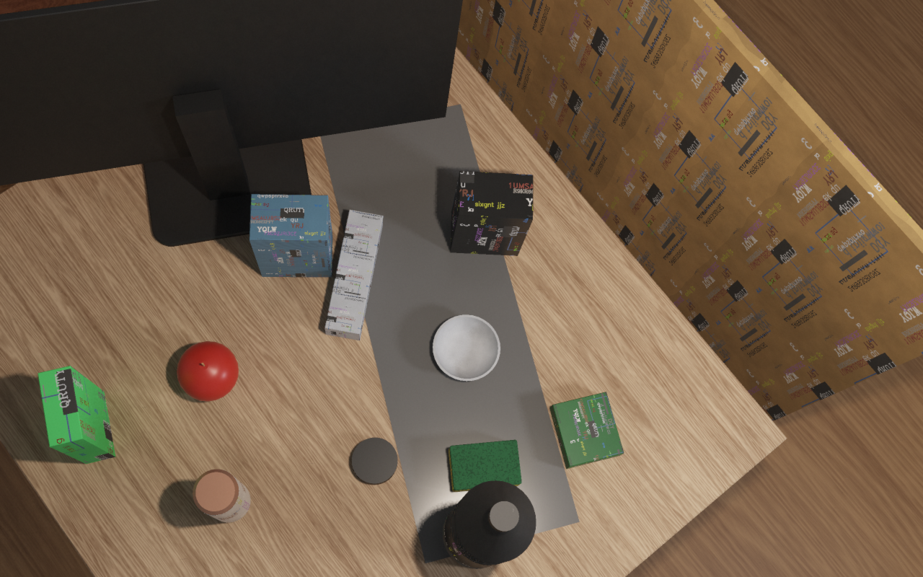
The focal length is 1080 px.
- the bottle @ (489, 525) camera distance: 111 centimeters
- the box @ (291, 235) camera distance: 132 centimeters
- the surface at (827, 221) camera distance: 134 centimeters
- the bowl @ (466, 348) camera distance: 146 centimeters
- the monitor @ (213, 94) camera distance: 123 centimeters
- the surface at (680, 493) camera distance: 143 centimeters
